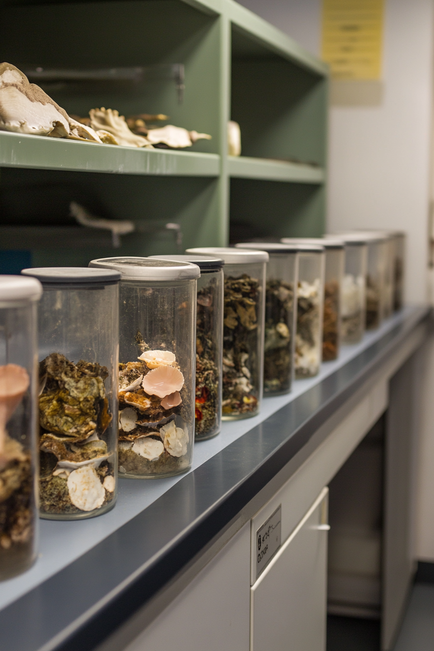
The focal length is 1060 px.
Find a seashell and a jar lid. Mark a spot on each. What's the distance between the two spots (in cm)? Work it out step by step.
Seashell: pixel (85, 489), depth ≈ 99.4 cm
Jar lid: pixel (149, 269), depth ≈ 107.0 cm
Offset across the image ≈ 21.8 cm
Depth offset = 107.0 - 99.4 = 7.6 cm
Total distance = √(offset across the image² + depth offset²) = √(21.8² + 7.6²) = 23.1 cm
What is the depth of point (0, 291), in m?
0.849
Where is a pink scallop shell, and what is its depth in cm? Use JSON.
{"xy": [163, 381], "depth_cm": 107.8}
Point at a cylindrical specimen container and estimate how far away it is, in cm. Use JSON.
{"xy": [78, 390], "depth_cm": 99.1}
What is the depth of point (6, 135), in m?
1.018
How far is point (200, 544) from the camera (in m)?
0.978
